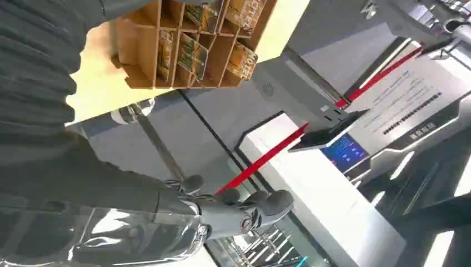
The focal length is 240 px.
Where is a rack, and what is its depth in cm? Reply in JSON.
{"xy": [161, 16], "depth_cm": 30.4}
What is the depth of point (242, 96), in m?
2.698
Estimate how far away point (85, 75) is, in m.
0.365
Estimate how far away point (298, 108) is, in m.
1.495
